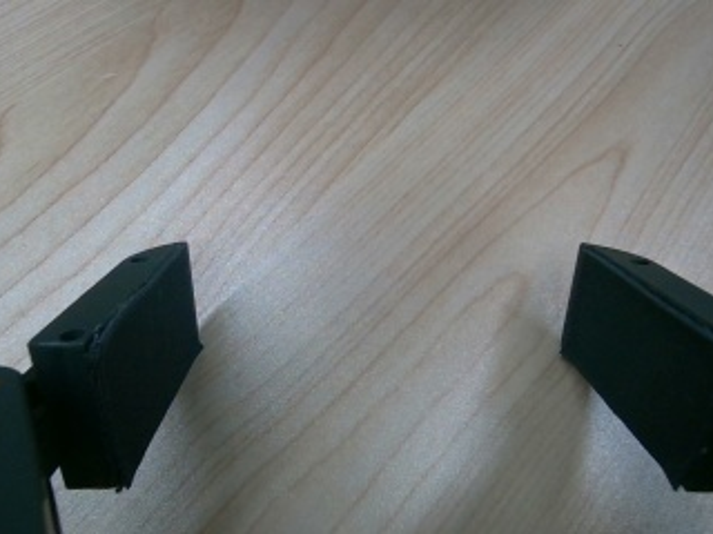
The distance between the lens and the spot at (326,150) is 0.131m.
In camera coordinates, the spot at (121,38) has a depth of 0.148m.
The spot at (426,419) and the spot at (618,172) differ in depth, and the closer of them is the spot at (426,419).
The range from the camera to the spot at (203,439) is 0.097m.
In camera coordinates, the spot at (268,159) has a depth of 0.129m.
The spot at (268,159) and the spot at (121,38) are 0.068m apart.
